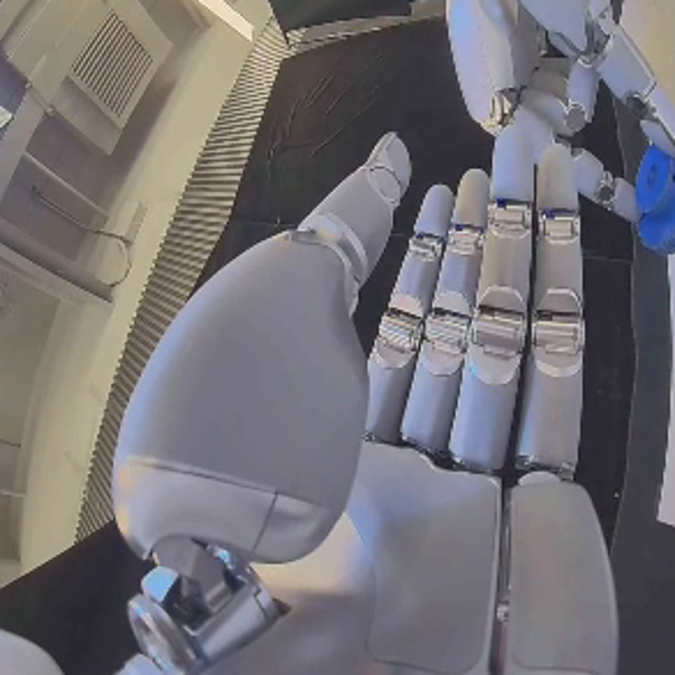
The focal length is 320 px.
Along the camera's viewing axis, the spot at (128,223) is 1.68 m out.
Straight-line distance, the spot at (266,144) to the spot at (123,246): 1.17 m.
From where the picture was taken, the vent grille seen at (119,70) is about 1.46 m away.
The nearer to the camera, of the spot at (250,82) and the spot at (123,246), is the spot at (250,82).
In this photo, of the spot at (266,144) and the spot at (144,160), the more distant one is the spot at (144,160).
